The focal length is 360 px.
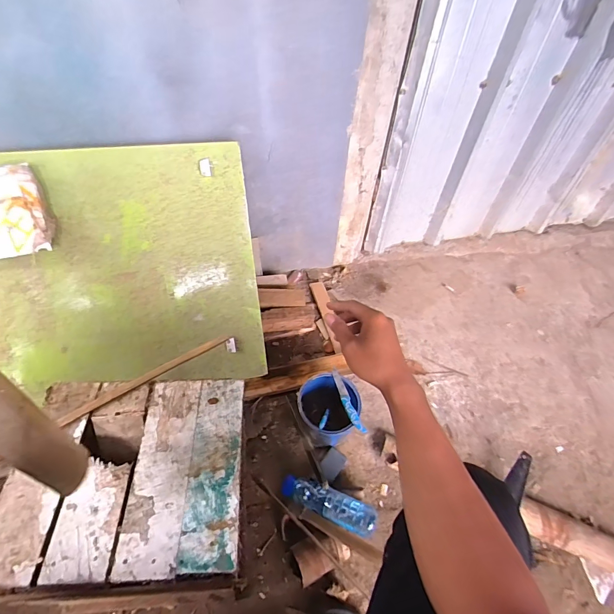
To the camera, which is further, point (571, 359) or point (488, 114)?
point (571, 359)

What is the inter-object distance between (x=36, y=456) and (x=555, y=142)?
162.5 centimetres

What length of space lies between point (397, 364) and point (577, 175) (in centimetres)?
154.3

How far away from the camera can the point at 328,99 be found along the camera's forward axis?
3.023 feet

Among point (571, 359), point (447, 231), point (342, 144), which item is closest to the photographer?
point (342, 144)

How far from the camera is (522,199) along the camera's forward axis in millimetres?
1485

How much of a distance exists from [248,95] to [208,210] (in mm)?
294

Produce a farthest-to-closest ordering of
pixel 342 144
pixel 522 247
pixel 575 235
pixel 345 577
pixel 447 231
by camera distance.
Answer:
1. pixel 575 235
2. pixel 522 247
3. pixel 447 231
4. pixel 342 144
5. pixel 345 577

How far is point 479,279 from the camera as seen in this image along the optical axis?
4.934 feet

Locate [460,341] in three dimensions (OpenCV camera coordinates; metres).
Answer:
(0.534, 0.119, 1.266)

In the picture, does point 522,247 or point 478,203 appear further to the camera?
point 522,247

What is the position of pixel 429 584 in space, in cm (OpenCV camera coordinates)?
(11.6, 26.2, 34.3)

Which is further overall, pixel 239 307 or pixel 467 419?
pixel 467 419

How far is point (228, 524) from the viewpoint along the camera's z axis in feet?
1.70

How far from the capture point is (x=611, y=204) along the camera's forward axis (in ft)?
5.45

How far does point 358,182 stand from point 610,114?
2.993ft

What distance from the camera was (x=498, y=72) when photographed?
1.01 m

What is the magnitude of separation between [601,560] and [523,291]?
0.90 meters

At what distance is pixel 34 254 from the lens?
81.0cm

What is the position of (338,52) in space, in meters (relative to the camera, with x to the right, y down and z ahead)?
(0.074, -0.597, 0.852)

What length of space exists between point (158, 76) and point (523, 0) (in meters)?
0.89

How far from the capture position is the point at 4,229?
2.503 feet

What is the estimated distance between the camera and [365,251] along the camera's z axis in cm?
145.1
